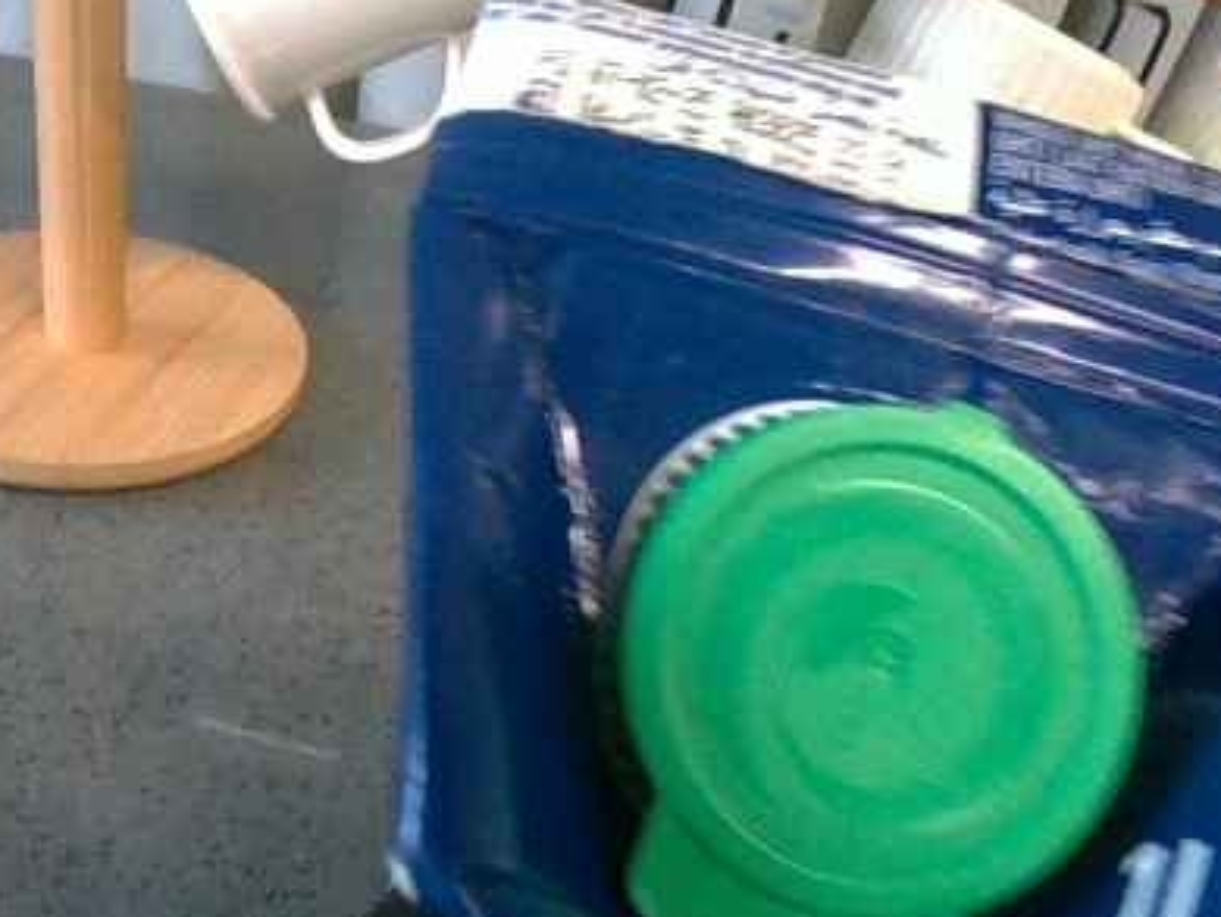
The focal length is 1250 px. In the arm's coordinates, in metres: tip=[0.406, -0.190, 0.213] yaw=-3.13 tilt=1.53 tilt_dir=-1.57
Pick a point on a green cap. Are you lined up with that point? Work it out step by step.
Green cap: at (875, 705)
Going straight down, the gripper lands at: (726, 769)
Offset right in the image ≈ -0.001 m
Offset up in the image ≈ -0.021 m, after correcting for the viewing angle (in raw pixels, the point is above the landing spot)
Image right, in the arm's axes = (cos(yaw), sin(yaw)) = (cos(-3.13), sin(-3.13)) = (-1.000, -0.012)
Image up, in the arm's axes = (-sin(yaw), cos(yaw)) = (0.012, -1.000)
Move = offset right × image right + offset up × image up = -0.001 × (-1.000, -0.012) + (-0.021) × (0.012, -1.000) = (0.001, 0.021) m
Target = tip + move = (0.406, -0.190) + (0.001, 0.021) = (0.407, -0.169) m
Length of the move = √(0.001² + 0.021²) = 0.021 m
Lined up (within 0.02 m)? 0.021 ≥ 0.02, so no
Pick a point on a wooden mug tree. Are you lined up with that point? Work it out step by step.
Wooden mug tree: at (79, 208)
Going straight down, the gripper lands at: (726, 769)
Offset right in the image ≈ -0.138 m
Offset up in the image ≈ 0.251 m
Image right, in the arm's axes = (cos(yaw), sin(yaw)) = (cos(-3.13), sin(-3.13)) = (-1.000, -0.012)
Image up, in the arm's axes = (-sin(yaw), cos(yaw)) = (0.012, -1.000)
Move = offset right × image right + offset up × image up = -0.138 × (-1.000, -0.012) + 0.251 × (0.012, -1.000) = (0.141, -0.249) m
Target = tip + move = (0.406, -0.190) + (0.141, -0.249) = (0.547, -0.439) m
Length of the move = √(0.141² + (-0.249)²) = 0.286 m
Lined up (within 0.02 m)? 0.286 ≥ 0.02, so no
